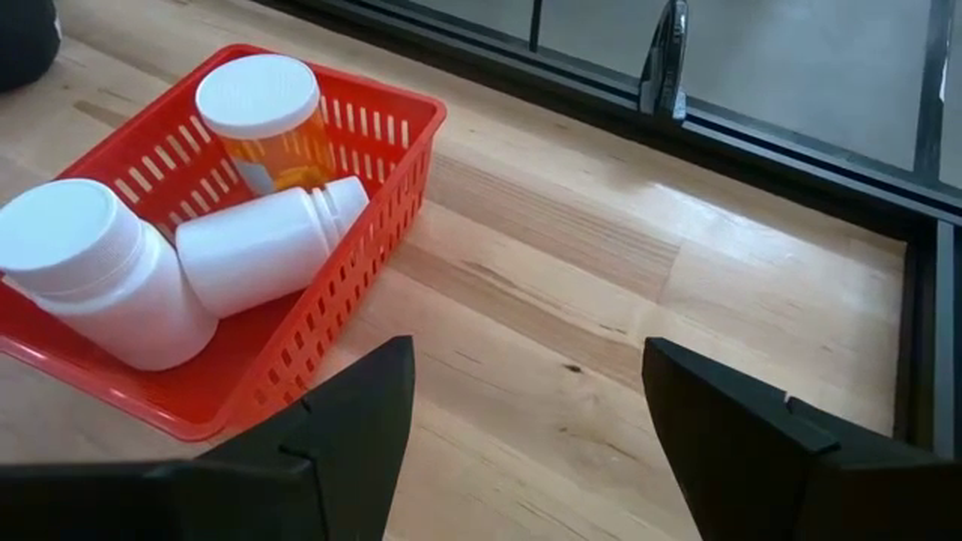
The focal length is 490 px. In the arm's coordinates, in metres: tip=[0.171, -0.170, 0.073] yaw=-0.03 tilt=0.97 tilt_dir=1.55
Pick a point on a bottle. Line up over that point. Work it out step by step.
Bottle: pixel (87, 260)
Going straight down, the gripper lands at: (523, 455)
Offset right in the image ≈ -0.129 m
Offset up in the image ≈ 0.036 m
Image right, in the arm's axes = (cos(yaw), sin(yaw)) = (cos(-0.03), sin(-0.03)) = (1.000, -0.030)
Image up, in the arm's axes = (-sin(yaw), cos(yaw)) = (0.030, 1.000)
Move = offset right * image right + offset up * image up = -0.129 * (1.000, -0.030) + 0.036 * (0.030, 1.000) = (-0.128, 0.040) m
Goal = tip + move = (0.171, -0.170) + (-0.128, 0.040) = (0.043, -0.130) m
Length of the move = sqrt((-0.128)^2 + 0.040^2) = 0.134 m
Lined up to begin with (within 0.02 m)? 0.134 >= 0.02, so no
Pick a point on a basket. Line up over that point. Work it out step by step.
Basket: pixel (161, 163)
Going straight down, the gripper lands at: (523, 455)
Offset right in the image ≈ -0.146 m
Offset up in the image ≈ 0.102 m
Image right, in the arm's axes = (cos(yaw), sin(yaw)) = (cos(-0.03), sin(-0.03)) = (1.000, -0.030)
Image up, in the arm's axes = (-sin(yaw), cos(yaw)) = (0.030, 1.000)
Move = offset right * image right + offset up * image up = -0.146 * (1.000, -0.030) + 0.102 * (0.030, 1.000) = (-0.143, 0.106) m
Goal = tip + move = (0.171, -0.170) + (-0.143, 0.106) = (0.028, -0.064) m
Length of the move = sqrt((-0.143)^2 + 0.106^2) = 0.178 m
Lined up to begin with (within 0.02 m)? 0.178 >= 0.02, so no
